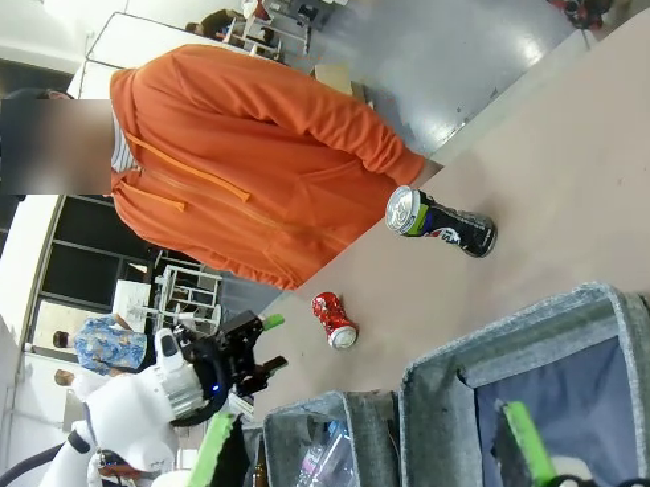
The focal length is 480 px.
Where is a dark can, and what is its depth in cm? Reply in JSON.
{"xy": [415, 215], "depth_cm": 51.7}
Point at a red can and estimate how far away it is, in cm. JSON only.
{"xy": [340, 331], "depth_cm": 81.4}
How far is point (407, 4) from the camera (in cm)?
299.4
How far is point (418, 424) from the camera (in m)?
0.52
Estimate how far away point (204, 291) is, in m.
5.96
